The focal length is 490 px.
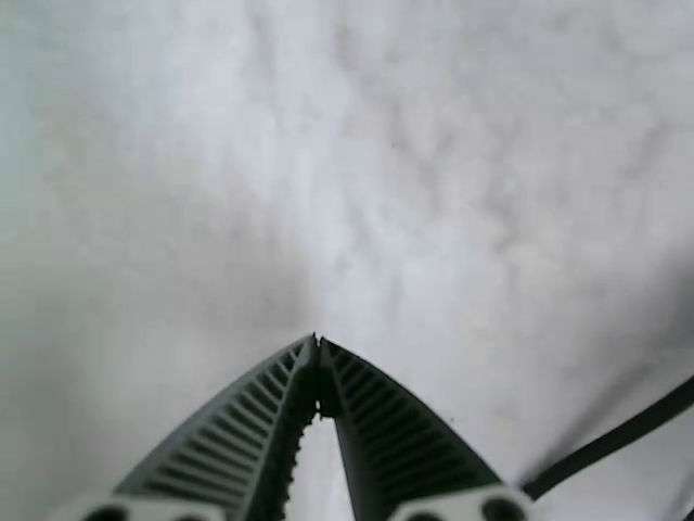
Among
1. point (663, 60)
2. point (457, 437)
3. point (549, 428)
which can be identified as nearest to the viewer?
point (457, 437)

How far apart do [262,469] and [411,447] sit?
1.07 inches

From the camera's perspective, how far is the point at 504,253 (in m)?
0.129

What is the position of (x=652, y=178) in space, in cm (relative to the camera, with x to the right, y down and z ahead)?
(7.5, -2.0, 12.1)

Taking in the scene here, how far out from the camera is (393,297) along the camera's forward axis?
0.134 m

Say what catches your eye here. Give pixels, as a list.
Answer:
- black cable (618, 435)

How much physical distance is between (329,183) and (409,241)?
0.086 feet

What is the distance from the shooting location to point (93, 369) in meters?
0.148

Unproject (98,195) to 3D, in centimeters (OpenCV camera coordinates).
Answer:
(-7.0, -1.8, 13.7)

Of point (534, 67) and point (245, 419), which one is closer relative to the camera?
point (245, 419)

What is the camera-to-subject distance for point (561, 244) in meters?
0.127

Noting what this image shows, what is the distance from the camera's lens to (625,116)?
0.391 feet

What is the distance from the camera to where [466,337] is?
13.4 cm

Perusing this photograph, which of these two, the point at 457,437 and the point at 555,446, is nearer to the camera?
the point at 457,437

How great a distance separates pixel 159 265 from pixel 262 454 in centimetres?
7.2

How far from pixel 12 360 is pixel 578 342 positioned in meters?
0.166

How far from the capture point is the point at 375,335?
137 mm

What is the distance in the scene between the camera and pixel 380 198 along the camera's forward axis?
5.08 inches
